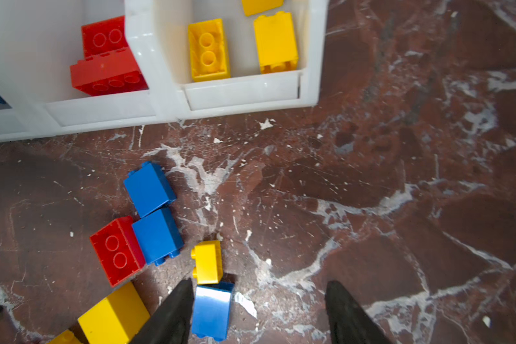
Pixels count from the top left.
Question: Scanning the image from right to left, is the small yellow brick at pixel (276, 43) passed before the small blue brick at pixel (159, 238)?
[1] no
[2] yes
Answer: [2]

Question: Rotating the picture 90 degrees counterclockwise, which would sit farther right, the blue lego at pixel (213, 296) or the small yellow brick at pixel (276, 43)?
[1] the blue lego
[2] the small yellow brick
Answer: [1]

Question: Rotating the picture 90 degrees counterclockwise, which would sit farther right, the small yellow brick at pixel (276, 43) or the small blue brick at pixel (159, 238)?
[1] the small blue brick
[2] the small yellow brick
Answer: [1]

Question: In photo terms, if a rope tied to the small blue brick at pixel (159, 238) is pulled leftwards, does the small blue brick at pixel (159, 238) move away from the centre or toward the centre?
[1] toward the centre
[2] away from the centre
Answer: [2]

